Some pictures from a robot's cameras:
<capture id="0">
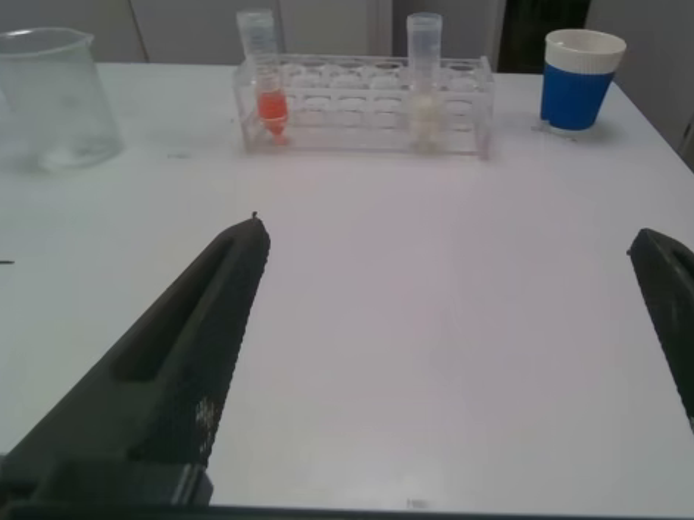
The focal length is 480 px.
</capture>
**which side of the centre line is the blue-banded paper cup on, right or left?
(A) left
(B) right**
B

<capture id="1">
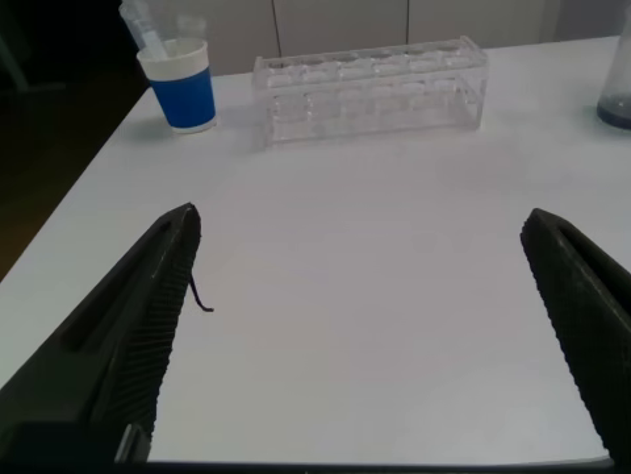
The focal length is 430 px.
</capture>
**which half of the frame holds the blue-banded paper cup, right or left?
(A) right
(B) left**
B

